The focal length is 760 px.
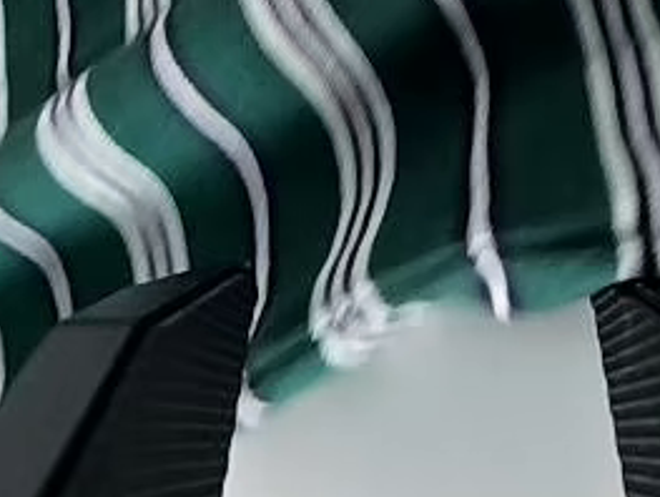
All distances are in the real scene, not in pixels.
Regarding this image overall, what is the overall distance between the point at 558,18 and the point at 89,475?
0.079 m

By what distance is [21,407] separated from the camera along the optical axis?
67 mm

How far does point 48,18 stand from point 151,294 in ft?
0.394

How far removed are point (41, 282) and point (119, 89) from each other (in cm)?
4.1

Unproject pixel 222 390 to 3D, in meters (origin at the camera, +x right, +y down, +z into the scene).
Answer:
(-0.012, 0.017, 0.092)

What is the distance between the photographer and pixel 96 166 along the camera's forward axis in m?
0.139

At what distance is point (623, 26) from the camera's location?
0.309ft

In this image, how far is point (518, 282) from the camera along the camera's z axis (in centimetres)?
9.6

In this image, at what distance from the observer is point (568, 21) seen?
3.90 inches

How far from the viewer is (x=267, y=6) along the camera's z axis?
0.119 meters

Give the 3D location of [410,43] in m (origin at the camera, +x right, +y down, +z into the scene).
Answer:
(0.012, -0.030, 0.112)

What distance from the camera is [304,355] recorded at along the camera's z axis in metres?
0.117

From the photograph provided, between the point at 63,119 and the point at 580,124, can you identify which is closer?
the point at 580,124

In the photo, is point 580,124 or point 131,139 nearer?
point 580,124

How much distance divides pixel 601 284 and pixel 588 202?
1.1cm

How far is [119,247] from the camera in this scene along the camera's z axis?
142 millimetres

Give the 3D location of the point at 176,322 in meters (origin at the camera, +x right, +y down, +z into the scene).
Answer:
(-0.015, 0.007, 0.078)

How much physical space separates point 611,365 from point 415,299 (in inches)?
1.29

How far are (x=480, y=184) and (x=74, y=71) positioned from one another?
0.110 meters

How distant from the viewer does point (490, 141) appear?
101mm
